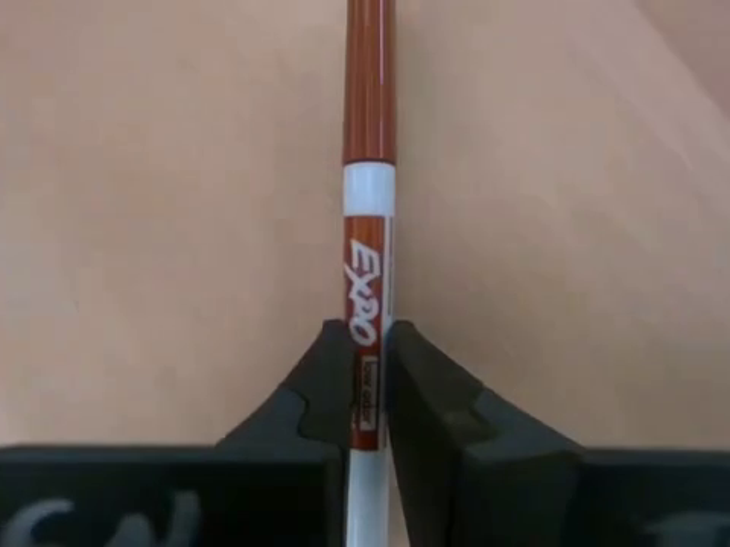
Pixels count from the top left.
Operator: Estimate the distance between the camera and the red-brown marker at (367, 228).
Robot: 9.6 centimeters.
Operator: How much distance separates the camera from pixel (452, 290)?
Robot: 11.4 centimeters.
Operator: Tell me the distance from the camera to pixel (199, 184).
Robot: 12.6 centimeters.
